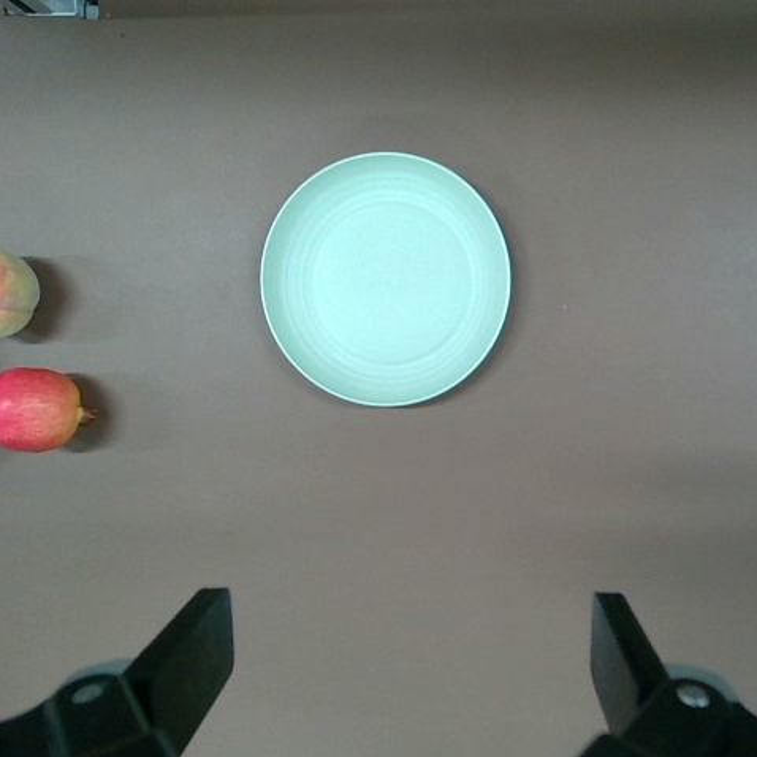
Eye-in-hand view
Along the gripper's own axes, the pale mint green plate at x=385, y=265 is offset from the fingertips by 2.1 inches to the left, 4.7 inches up and 16.6 inches forward.
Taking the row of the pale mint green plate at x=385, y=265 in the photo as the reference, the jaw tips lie below it.
